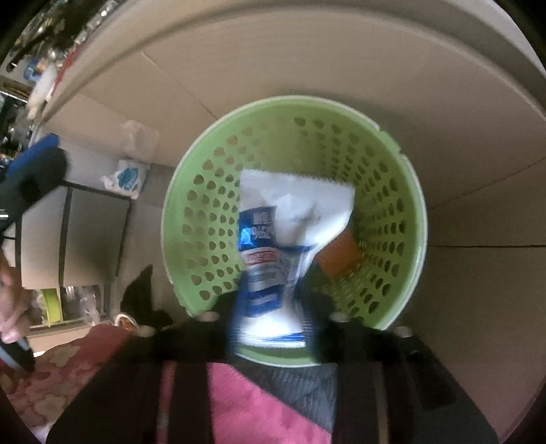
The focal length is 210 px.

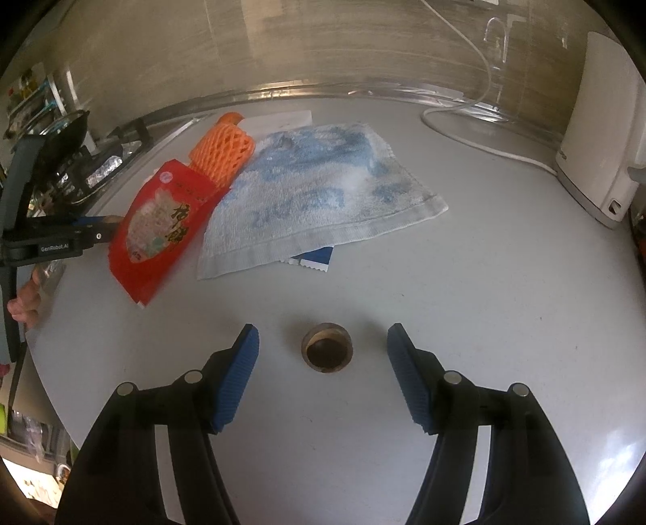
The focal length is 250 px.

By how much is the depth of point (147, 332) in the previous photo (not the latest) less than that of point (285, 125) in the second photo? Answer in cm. 19.2
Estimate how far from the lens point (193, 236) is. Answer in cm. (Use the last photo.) 16.8
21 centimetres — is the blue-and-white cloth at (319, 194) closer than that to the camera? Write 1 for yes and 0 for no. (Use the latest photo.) 1
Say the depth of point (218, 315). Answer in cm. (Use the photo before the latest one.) 7.9
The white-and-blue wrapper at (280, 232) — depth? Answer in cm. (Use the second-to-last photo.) 10.1
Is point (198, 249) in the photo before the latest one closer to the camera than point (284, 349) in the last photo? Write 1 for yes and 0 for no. 0
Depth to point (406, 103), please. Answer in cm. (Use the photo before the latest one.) 13.7
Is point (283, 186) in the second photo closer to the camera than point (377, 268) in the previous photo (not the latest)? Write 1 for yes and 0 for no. 1
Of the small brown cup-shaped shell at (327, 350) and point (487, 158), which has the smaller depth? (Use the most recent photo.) small brown cup-shaped shell at (327, 350)
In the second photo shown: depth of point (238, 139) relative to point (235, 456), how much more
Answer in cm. 9.4
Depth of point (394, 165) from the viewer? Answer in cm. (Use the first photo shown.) 15.9
